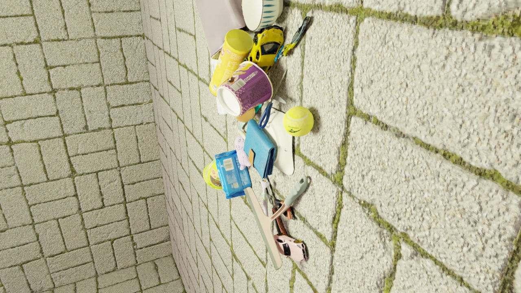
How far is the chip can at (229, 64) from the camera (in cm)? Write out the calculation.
Edges: (238, 29), (216, 95)
True size across the line of sight ≈ 18.6 cm
Size in pixels = √((238 - 216)² + (95 - 29)²) = 70 px
Focal length ≈ 370 px
Distance = focal length × true size / size in pixels = 370 × 18.6 / 70 = 98.3 cm
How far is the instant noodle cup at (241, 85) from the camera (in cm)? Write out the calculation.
Edges: (223, 111), (263, 70)
True size across the line of sight ≈ 13.5 cm
Size in pixels = √((263 - 223)² + (111 - 70)²) = 57 px
Distance = focal length × true size / size in pixels = 370 × 13.5 / 57 = 87.6 cm
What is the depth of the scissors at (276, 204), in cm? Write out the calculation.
Edges: (262, 179), (292, 238)
True size across the line of sight ≈ 18.8 cm
Size in pixels = √((292 - 262)² + (238 - 179)²) = 66 px
Distance = focal length × true size / size in pixels = 370 × 18.8 / 66 = 105.4 cm
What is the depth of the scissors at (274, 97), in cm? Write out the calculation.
Edges: (287, 70), (258, 127)
True size across the line of sight ≈ 15.8 cm
Size in pixels = √((287 - 258)² + (127 - 70)²) = 64 px
Distance = focal length × true size / size in pixels = 370 × 15.8 / 64 = 91.3 cm
